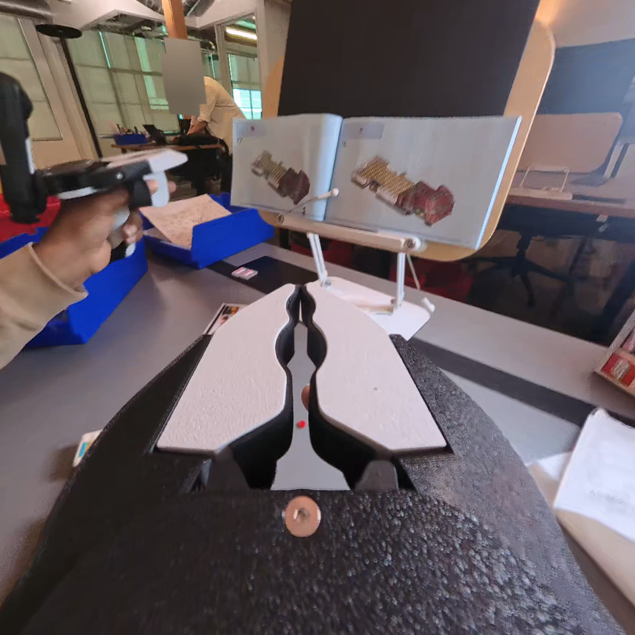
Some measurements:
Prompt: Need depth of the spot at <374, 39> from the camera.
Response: 33.6 cm

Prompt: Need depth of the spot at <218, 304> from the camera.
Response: 53.2 cm

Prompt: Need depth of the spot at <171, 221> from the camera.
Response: 70.6 cm

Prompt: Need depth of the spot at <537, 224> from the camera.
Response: 141.9 cm

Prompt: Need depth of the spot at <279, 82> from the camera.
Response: 40.7 cm

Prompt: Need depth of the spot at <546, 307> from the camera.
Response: 193.5 cm

